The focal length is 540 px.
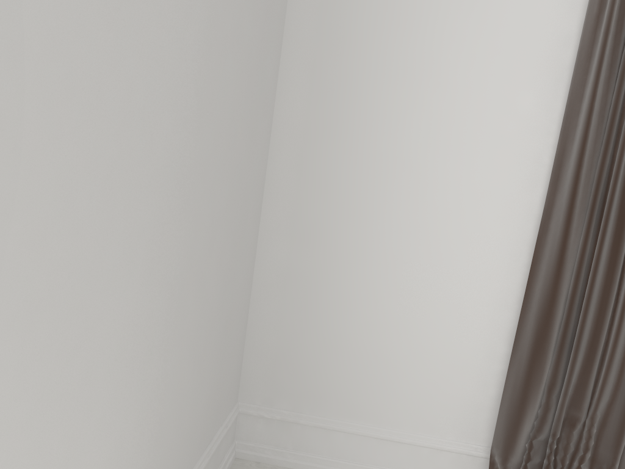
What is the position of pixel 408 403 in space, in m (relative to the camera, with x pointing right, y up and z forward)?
(0.35, -0.62, 1.99)

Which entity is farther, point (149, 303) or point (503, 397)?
point (503, 397)

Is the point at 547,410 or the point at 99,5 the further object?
the point at 547,410

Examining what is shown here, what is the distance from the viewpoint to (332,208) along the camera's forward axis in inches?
77.6

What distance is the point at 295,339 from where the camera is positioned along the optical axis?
203 centimetres

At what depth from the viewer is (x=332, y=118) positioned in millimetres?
1944

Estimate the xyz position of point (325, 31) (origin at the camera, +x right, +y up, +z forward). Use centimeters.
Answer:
(4, 72, 192)

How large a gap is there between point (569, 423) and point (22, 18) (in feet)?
6.31

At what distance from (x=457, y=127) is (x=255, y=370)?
116 cm

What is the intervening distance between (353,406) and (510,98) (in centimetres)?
124

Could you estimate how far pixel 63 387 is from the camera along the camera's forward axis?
793 mm

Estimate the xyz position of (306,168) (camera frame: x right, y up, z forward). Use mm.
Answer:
(-23, 239, 1969)

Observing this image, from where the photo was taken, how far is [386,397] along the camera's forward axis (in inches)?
78.8

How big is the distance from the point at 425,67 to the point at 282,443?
1.48m

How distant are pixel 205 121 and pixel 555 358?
137 cm

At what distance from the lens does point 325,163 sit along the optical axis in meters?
1.96

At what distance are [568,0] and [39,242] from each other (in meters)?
1.84

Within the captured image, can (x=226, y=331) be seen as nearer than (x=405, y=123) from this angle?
Yes

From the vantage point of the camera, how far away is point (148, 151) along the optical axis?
3.17 ft

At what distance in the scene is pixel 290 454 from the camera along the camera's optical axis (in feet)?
6.72

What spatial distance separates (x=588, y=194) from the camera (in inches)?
69.5

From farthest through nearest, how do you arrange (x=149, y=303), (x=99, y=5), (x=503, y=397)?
(x=503, y=397), (x=149, y=303), (x=99, y=5)

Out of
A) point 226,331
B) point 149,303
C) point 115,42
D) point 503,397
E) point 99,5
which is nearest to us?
point 99,5
